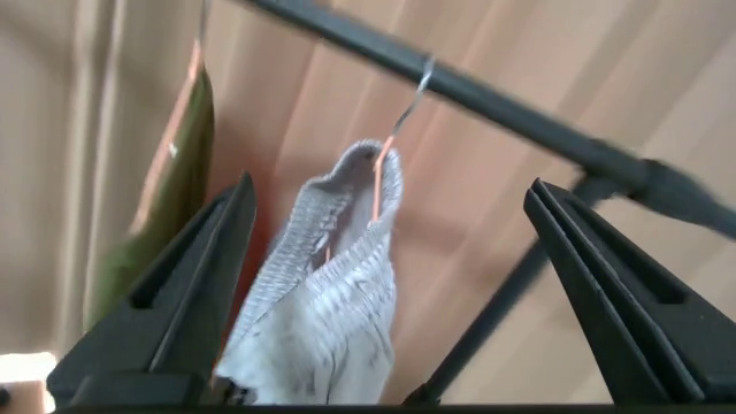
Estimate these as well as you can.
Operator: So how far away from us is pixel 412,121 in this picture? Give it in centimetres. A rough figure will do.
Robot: Roughly 56 centimetres.
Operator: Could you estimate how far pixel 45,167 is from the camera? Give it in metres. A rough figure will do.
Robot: Roughly 0.64 metres.
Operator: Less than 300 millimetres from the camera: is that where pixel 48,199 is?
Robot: No.
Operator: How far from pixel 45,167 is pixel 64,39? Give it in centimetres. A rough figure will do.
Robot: Roughly 24 centimetres.
